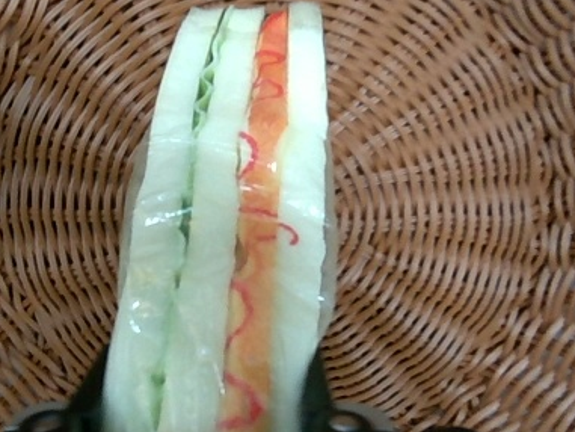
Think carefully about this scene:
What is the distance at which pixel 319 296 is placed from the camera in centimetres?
14.1

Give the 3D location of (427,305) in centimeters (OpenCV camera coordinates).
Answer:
(5.5, 3.5, 23.8)

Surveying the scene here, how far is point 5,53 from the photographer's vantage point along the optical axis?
20.5 centimetres

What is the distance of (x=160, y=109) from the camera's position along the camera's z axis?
159 mm

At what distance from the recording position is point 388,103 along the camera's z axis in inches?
8.59

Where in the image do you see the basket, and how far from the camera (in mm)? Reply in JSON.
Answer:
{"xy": [525, 120], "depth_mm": 227}

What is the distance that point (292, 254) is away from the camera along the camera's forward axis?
14.3 centimetres

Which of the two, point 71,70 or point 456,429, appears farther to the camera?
point 71,70

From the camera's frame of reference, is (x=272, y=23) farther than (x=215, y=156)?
Yes

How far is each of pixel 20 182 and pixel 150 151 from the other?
98 millimetres

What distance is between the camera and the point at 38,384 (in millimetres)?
232

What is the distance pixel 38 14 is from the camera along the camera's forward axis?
204 millimetres

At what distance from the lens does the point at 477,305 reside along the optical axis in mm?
240

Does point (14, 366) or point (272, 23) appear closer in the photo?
point (272, 23)

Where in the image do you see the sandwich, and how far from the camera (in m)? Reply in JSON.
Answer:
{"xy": [231, 271], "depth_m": 0.139}

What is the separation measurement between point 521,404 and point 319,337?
0.424 ft

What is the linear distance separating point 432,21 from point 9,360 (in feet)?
0.682

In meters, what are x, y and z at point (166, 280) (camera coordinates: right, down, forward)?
(-0.028, 0.015, 0.137)

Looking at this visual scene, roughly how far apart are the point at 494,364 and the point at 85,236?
0.565 ft
